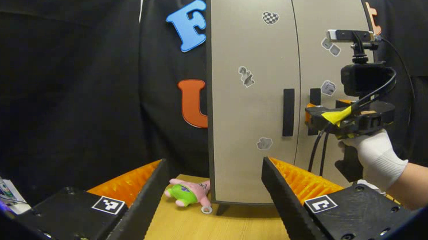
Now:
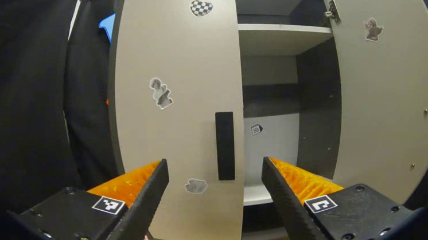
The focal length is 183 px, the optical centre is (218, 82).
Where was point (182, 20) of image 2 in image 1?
[258, 27]
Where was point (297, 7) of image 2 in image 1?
hidden
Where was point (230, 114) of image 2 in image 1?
[292, 90]
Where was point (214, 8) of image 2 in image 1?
[280, 18]
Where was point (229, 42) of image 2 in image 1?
[293, 44]
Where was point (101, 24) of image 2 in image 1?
[168, 19]
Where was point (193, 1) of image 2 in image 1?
[264, 12]
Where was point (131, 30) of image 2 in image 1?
[220, 34]
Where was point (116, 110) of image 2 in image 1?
[213, 89]
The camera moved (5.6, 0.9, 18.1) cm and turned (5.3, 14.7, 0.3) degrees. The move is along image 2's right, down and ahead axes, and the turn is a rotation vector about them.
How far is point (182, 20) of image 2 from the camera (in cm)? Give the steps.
In image 1: (258, 27)
Lens distortion: too large to triangulate
Depth by eye ≈ 34.3 cm
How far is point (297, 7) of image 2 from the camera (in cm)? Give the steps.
In image 1: hidden, so can't triangulate
Depth by eye ≈ 50.6 cm
